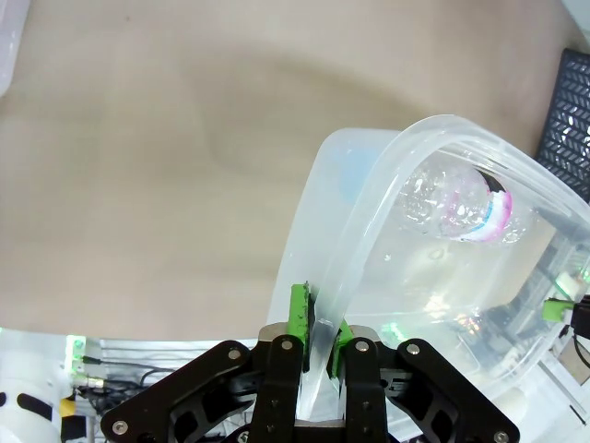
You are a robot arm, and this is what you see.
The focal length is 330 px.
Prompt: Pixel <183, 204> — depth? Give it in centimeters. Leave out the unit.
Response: 29.3

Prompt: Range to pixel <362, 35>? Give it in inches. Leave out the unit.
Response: 10.4

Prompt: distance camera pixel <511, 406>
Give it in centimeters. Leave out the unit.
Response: 52.2

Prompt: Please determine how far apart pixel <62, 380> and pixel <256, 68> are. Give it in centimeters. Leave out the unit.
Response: 51.2

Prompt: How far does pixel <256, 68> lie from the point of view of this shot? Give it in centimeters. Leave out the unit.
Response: 25.2

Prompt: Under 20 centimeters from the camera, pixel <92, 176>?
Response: no

